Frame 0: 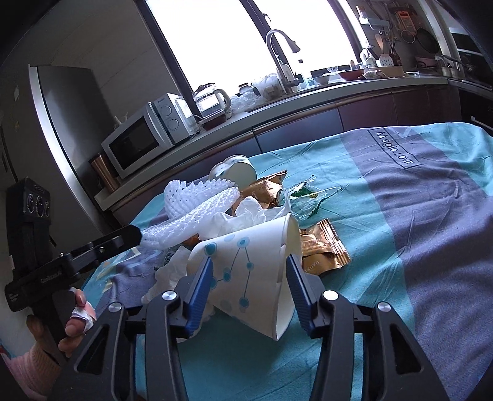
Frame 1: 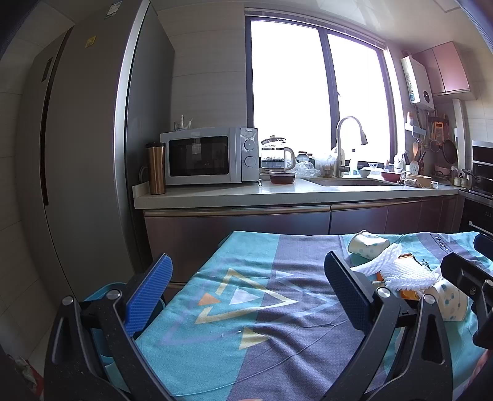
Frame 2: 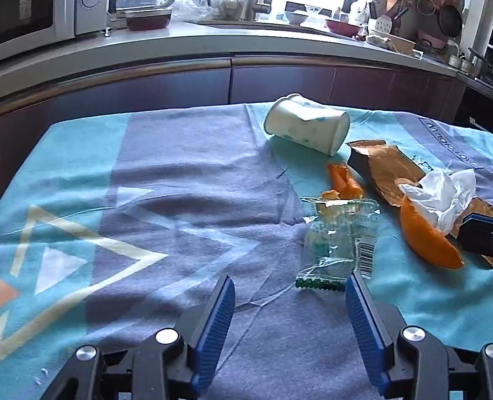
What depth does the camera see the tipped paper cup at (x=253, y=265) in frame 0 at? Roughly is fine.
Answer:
It's 115 mm away.
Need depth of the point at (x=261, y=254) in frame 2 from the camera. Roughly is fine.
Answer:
Maybe 198 mm.
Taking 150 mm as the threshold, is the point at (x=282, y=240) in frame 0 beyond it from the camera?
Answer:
No
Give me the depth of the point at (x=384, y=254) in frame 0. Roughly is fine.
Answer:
The point at (x=384, y=254) in frame 0 sits about 126 mm away.
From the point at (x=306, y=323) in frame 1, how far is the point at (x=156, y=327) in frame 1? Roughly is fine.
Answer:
Best guess: 204 mm.
